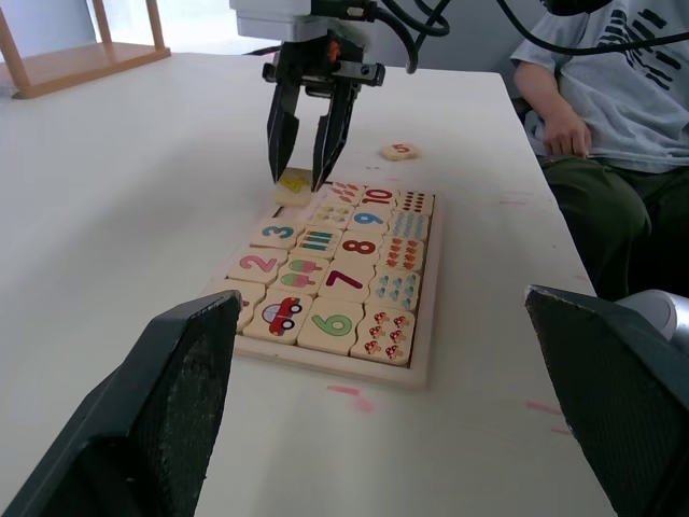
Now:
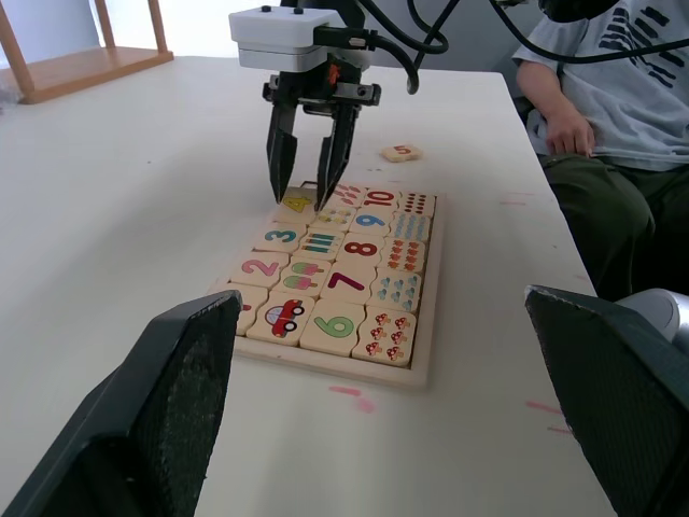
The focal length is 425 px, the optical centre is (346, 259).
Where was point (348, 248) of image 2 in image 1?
[346, 246]
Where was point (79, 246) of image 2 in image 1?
[73, 242]
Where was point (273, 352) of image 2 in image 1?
[271, 351]
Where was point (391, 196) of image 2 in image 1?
[389, 194]
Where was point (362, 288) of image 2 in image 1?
[360, 286]
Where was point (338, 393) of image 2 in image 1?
[336, 392]
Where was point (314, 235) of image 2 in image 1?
[312, 233]
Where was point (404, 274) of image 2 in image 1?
[402, 272]
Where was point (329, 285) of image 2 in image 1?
[328, 283]
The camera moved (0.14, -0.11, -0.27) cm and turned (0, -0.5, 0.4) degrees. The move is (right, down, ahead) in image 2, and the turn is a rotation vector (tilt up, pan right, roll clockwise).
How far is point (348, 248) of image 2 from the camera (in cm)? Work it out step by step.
Match in image 1: (346, 246)
Lens distortion: small
With the camera's turn undone = (346, 246) rotated by (0, 0.5, -0.4) degrees = (350, 246)
Disparity in x = 350 - 348 = 2 px, too small to triangulate
Depth: about 27.6 cm
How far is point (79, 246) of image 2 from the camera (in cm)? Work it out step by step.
Match in image 1: (73, 242)
Lens distortion: small
With the camera's turn undone = (73, 242) rotated by (0, 0.5, -0.4) degrees = (78, 244)
Disparity in y = 244 - 246 = -2 px, too small to triangulate
Depth: about 27.9 cm
